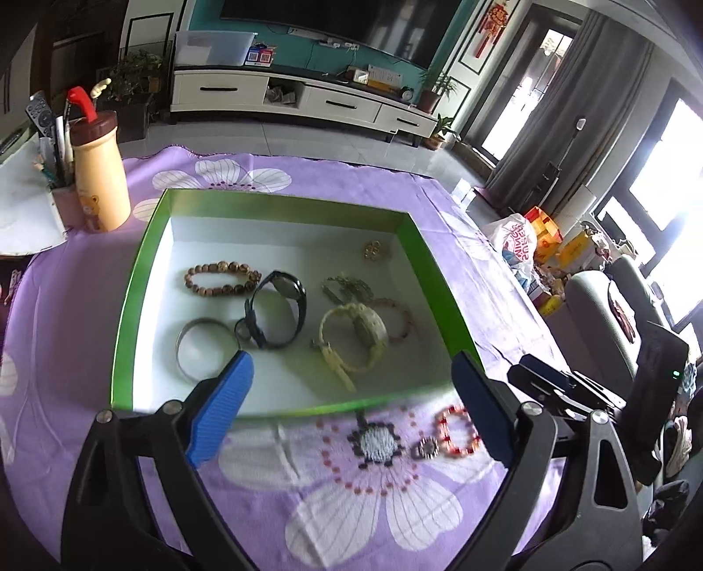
Estimate depth: the surface at column 254, row 112. Tell me briefly.
Answer: In camera coordinates, the surface at column 254, row 112 has a depth of 1432 millimetres.
Estimate depth: the surface at column 418, row 495. Tell me briefly.
Answer: In camera coordinates, the surface at column 418, row 495 has a depth of 179 millimetres.
Estimate depth: the surface at column 499, row 152. Tell me briefly.
Answer: In camera coordinates, the surface at column 499, row 152 has a depth of 2418 millimetres.
Estimate depth: the surface at column 287, row 325. Tell me briefly.
Answer: In camera coordinates, the surface at column 287, row 325 has a depth of 250 millimetres.
Estimate depth: the surface at column 291, row 432. Tell me briefly.
Answer: In camera coordinates, the surface at column 291, row 432 has a depth of 188 millimetres.
Estimate depth: the surface at column 168, row 207. Tell me briefly.
Answer: In camera coordinates, the surface at column 168, row 207 has a depth of 220 millimetres.
Checking: how far is the surface at column 360, row 112 from my camera right now? Tell me briefly.
Answer: The camera sees the surface at column 360, row 112 at a depth of 1688 millimetres.
